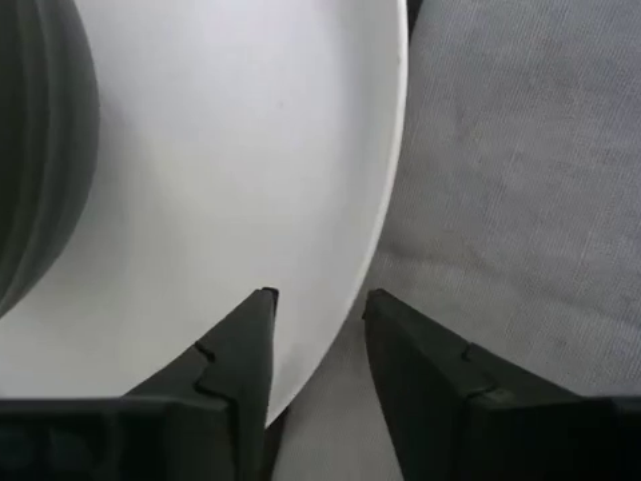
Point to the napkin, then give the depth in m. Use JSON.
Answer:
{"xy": [557, 201], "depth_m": 0.108}

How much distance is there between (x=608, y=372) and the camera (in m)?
0.106

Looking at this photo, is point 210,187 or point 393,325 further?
point 210,187

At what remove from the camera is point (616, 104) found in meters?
0.103

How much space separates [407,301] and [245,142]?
0.214 feet

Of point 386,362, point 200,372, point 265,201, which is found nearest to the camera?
point 200,372

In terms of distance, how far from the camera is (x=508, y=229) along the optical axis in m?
0.111

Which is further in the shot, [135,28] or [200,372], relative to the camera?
[135,28]

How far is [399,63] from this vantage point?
101 mm

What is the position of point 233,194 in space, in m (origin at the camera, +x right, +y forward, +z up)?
(-0.027, 0.130, 0.014)

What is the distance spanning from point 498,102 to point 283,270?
0.071m

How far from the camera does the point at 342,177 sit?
118mm

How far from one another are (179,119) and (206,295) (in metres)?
0.056

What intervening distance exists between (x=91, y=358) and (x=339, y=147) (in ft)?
0.372

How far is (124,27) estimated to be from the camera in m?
0.134

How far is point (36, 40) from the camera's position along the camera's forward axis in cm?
8.2

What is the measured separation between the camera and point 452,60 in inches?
4.43

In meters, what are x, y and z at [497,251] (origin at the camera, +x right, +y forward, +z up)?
(0.044, 0.112, -0.003)
